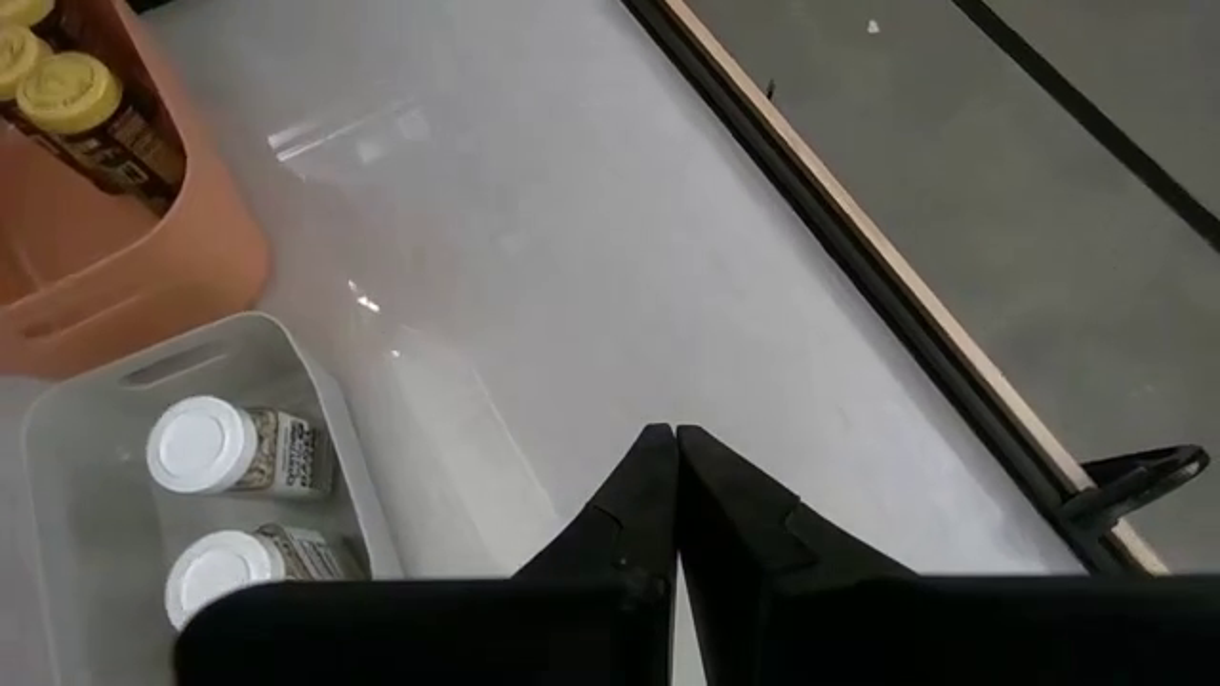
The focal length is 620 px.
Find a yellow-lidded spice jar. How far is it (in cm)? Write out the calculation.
Position in the image: (73, 103)
Edges: (83, 159), (130, 97)
Apparent size = sqrt((130 - 83)**2 + (159 - 97)**2) = 78 px
Physical size ~ 4.8 cm
Distance = focal length * physical size / apparent size = 620 * 4.8 / 78 = 38.2 cm
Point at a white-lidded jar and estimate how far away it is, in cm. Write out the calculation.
Position in the image: (225, 446)
Edges: (238, 491), (242, 409)
Apparent size = sqrt((242 - 238)**2 + (491 - 409)**2) = 82 px
Physical size ~ 4.1 cm
Distance = focal length * physical size / apparent size = 620 * 4.1 / 82 = 31.0 cm
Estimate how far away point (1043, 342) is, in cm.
131.9
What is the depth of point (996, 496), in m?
0.392
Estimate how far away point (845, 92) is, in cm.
152.5
